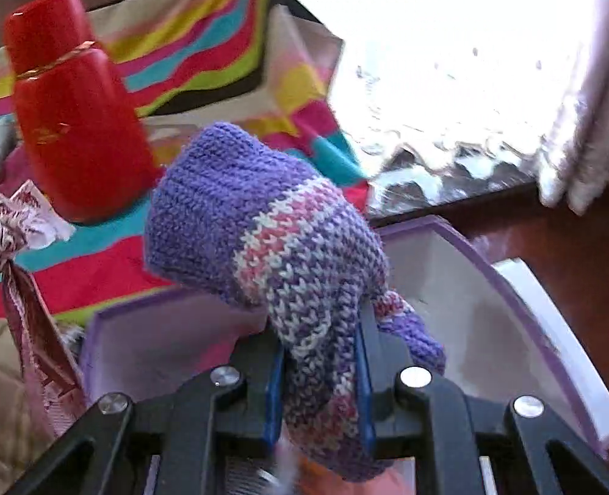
### camera to the purple knitted hat near 268,248 distance pls
I need it in centimeters. Roughly is fine. Just the number.
10

### Which of the two, the purple-rimmed white box near 480,320 or pixel 514,127, is further from the camera?
pixel 514,127

### How much is the distance from pixel 514,127 to the purple knitted hat near 268,248? I need it in centimeters. Roughly is fine. Just the number.
121

### the depth at pixel 382,32? I need it in centimeters. Roughly is fine. Just the number.
75

### How far off is pixel 58,90 from whoever took this picture? I need it in centimeters. Roughly is fine. Just the number.
26

